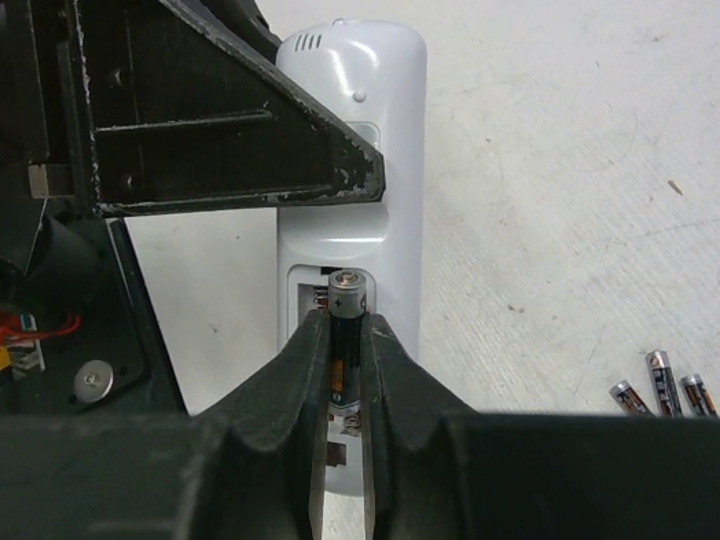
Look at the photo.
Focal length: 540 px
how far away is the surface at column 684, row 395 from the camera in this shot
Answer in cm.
About 29.5 centimeters from the camera.
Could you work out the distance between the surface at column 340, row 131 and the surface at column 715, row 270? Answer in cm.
Just about 28.3 centimeters.
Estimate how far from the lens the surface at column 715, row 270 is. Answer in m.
Around 0.318 meters.
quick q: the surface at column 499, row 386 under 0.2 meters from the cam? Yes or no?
no
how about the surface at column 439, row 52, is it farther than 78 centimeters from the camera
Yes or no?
no
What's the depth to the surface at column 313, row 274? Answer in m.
Looks like 0.156 meters.
